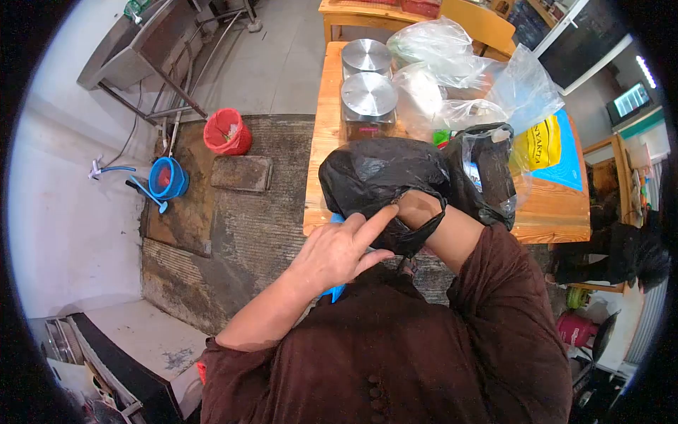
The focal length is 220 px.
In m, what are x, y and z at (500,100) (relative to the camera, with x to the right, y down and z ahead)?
(0.371, -0.257, 0.349)

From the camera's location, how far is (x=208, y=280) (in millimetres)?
1145

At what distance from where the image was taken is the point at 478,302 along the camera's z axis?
0.723 feet

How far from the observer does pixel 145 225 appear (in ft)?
3.850

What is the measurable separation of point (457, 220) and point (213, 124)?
4.180 feet

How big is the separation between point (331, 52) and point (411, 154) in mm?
458

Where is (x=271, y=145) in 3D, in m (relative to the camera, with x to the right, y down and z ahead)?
(-0.405, -0.395, 1.229)

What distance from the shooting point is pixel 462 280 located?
0.792 feet

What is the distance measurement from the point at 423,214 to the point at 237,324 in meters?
0.311

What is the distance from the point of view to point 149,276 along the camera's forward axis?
1093mm

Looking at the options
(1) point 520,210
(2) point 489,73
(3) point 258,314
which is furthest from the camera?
(1) point 520,210

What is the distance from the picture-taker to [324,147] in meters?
0.501

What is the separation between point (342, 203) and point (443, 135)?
319mm

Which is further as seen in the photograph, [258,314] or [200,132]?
[200,132]

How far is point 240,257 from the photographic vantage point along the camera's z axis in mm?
1163

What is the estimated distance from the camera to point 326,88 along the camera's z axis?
0.519 metres

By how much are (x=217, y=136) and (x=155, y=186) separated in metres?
0.564

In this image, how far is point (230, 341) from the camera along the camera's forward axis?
0.865 ft

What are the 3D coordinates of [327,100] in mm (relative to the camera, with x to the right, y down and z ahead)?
(-32, -291, 517)

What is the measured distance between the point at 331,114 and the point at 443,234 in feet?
1.341

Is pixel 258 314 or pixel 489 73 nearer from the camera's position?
pixel 258 314

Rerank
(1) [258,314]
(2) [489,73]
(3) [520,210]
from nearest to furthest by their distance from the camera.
(1) [258,314] → (2) [489,73] → (3) [520,210]
